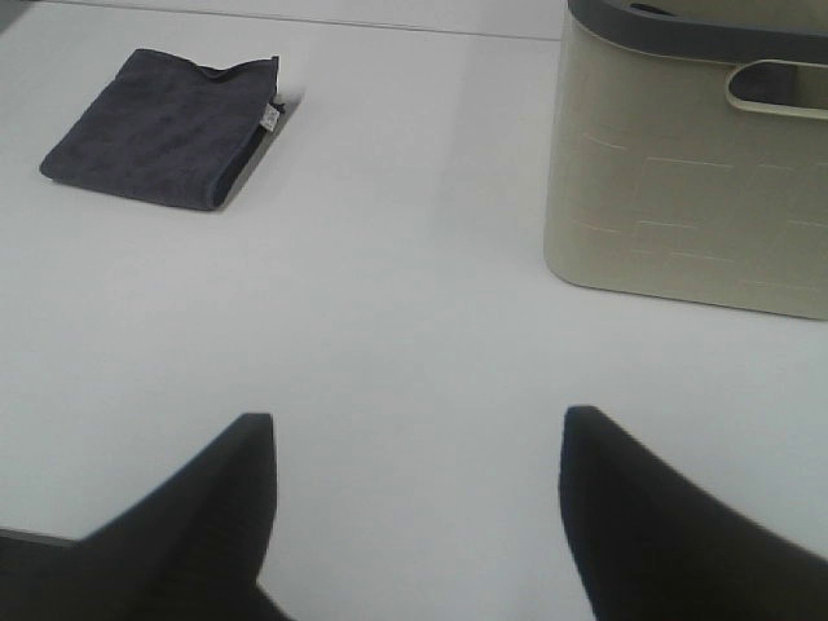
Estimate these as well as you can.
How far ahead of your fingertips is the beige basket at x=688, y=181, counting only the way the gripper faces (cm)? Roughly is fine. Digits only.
26
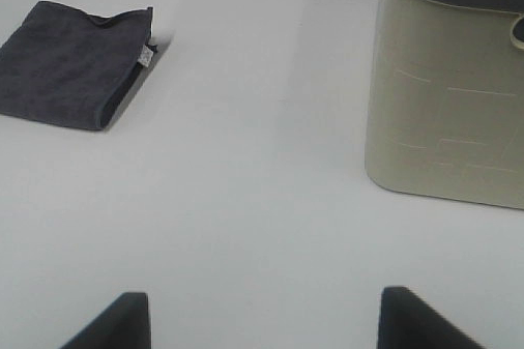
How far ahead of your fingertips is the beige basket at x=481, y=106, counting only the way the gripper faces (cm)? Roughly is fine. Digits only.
26
